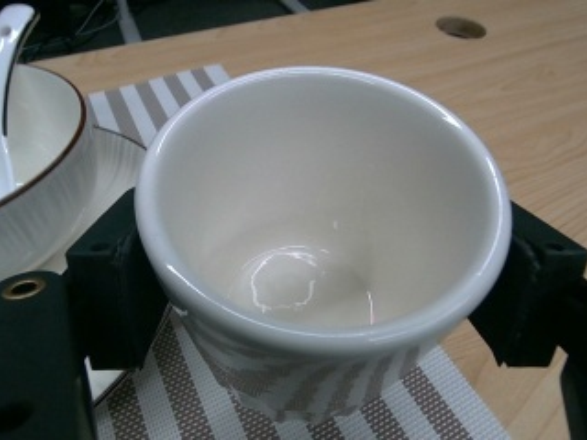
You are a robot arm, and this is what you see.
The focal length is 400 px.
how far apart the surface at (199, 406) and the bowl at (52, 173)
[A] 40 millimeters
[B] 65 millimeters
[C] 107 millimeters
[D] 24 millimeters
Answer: C
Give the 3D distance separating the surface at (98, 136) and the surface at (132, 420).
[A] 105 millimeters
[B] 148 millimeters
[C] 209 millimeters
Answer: B
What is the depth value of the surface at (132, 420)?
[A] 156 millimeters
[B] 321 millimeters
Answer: A
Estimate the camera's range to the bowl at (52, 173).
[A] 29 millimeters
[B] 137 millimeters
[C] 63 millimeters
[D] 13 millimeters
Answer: B
